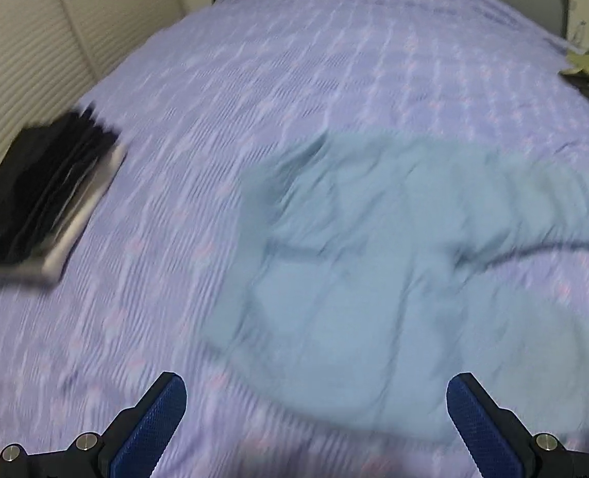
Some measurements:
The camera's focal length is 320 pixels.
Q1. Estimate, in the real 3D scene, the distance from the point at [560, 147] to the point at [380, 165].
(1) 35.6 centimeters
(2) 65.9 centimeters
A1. (1) 35.6 centimeters

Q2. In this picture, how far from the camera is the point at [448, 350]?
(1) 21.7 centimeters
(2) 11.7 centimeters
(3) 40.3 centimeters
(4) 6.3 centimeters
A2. (1) 21.7 centimeters

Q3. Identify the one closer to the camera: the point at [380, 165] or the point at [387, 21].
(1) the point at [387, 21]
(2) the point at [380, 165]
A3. (2) the point at [380, 165]

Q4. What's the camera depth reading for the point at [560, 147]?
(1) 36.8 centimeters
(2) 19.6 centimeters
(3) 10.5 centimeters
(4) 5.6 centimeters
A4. (1) 36.8 centimeters

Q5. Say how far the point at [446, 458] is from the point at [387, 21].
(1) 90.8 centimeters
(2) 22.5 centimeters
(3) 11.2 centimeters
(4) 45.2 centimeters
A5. (1) 90.8 centimeters

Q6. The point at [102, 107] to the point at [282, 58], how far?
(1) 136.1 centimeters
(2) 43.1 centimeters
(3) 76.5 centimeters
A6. (2) 43.1 centimeters

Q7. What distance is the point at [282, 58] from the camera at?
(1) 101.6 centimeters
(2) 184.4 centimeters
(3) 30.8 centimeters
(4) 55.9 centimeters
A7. (4) 55.9 centimeters

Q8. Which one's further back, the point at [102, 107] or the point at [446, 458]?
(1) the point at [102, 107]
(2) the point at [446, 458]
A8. (1) the point at [102, 107]

